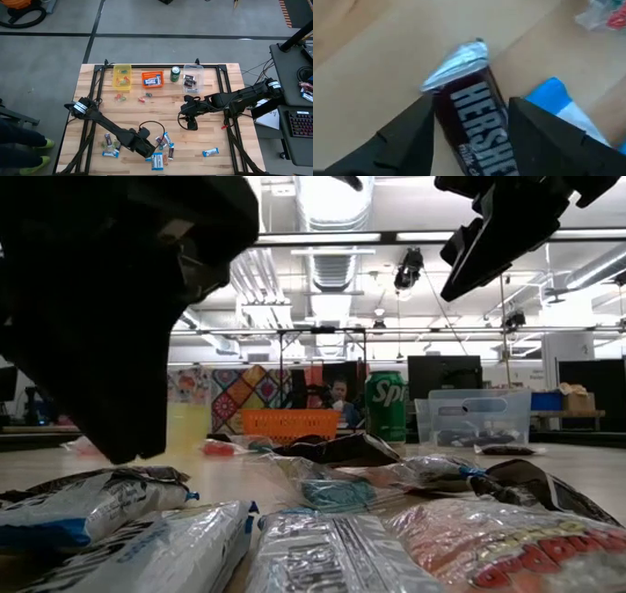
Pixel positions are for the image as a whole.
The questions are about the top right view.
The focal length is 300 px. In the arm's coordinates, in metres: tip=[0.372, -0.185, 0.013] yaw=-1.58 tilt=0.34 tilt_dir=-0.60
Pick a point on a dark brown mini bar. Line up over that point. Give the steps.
Dark brown mini bar: pixel (472, 130)
Where the gripper would land: (470, 106)
Offset right in the image ≈ 0.001 m
Offset up in the image ≈ -0.010 m
Image right, in the arm's axes = (cos(yaw), sin(yaw)) = (cos(-1.58), sin(-1.58)) = (-0.009, -1.000)
Image up, in the arm's axes = (-sin(yaw), cos(yaw)) = (1.000, -0.009)
Move = offset right × image right + offset up × image up = 0.001 × (-0.009, -1.000) + (-0.010) × (1.000, -0.009) = (-0.010, -0.001) m
Goal = tip + move = (0.372, -0.185) + (-0.010, -0.001) = (0.362, -0.186) m
Distance to move = √((-0.010)² + (-0.001)²) = 0.010 m
Lined up before the move (within 0.02 m)? 0.010 < 0.02, so yes
